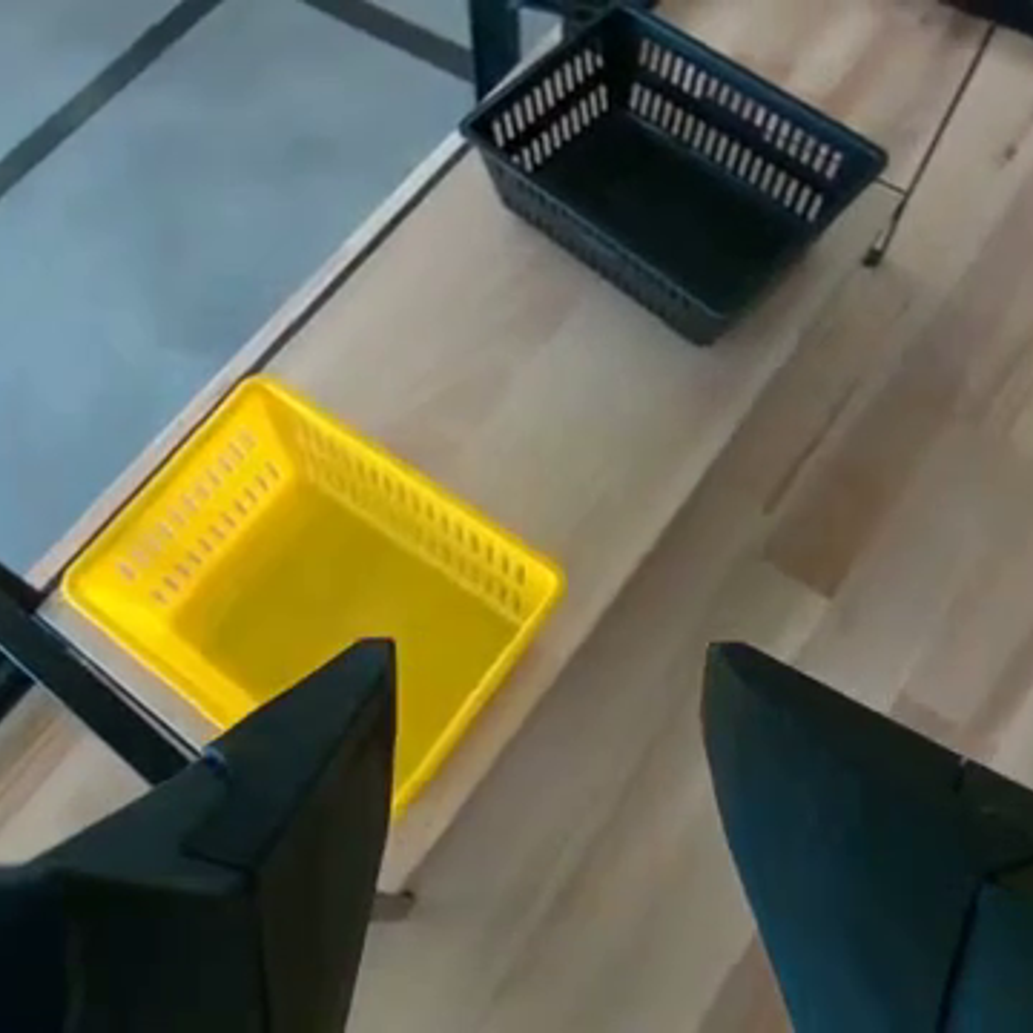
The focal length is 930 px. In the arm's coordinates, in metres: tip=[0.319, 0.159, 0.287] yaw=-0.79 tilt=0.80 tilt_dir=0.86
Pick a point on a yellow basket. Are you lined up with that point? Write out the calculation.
Yellow basket: pixel (311, 589)
Going straight down, the gripper lands at: (577, 892)
Offset right in the image ~ -0.105 m
Offset up in the image ~ 0.115 m
Image right, in the arm's axes = (cos(yaw), sin(yaw)) = (cos(-0.79), sin(-0.79)) = (0.704, -0.710)
Image up, in the arm's axes = (-sin(yaw), cos(yaw)) = (0.710, 0.704)
Move = offset right * image right + offset up * image up = -0.105 * (0.704, -0.710) + 0.115 * (0.710, 0.704) = (0.008, 0.156) m
Goal = tip + move = (0.319, 0.159) + (0.008, 0.156) = (0.327, 0.315) m
Length of the move = sqrt(0.008**2 + 0.156**2) = 0.156 m
Lined up (within 0.02 m)? 0.156 >= 0.02, so no
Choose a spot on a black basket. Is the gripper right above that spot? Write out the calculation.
Black basket: pixel (670, 187)
Going straight down, the gripper lands at: (577, 892)
Offset right in the image ~ 0.063 m
Offset up in the image ~ 0.329 m
Image right, in the arm's axes = (cos(yaw), sin(yaw)) = (cos(-0.79), sin(-0.79)) = (0.704, -0.710)
Image up, in the arm's axes = (-sin(yaw), cos(yaw)) = (0.710, 0.704)
Move = offset right * image right + offset up * image up = 0.063 * (0.704, -0.710) + 0.329 * (0.710, 0.704) = (0.278, 0.187) m
Goal = tip + move = (0.319, 0.159) + (0.278, 0.187) = (0.597, 0.346) m
Length of the move = sqrt(0.278**2 + 0.187**2) = 0.335 m
Lined up (within 0.02 m)? 0.335 >= 0.02, so no
